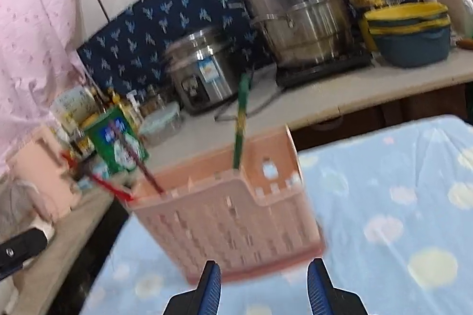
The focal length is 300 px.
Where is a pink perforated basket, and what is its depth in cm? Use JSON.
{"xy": [249, 218], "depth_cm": 29.9}
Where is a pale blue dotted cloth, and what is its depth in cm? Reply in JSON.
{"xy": [445, 240], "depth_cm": 27.9}
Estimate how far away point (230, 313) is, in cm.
31.9
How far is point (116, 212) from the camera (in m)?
0.757
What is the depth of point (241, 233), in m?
0.312
